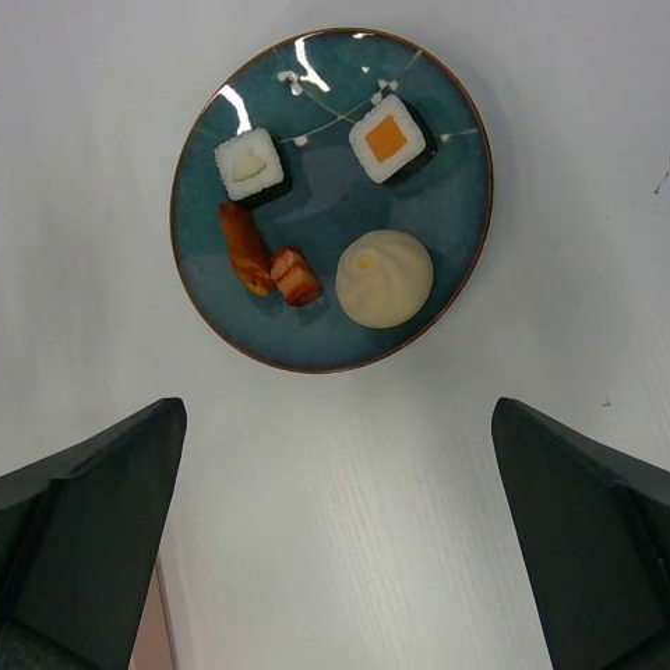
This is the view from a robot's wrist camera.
0.085 m: is the food at (x=385, y=271) wider than that?
=> No
Tell me which of the food at (x=385, y=271) and the dark teal plate is more distant from the lens.
=> dark teal plate
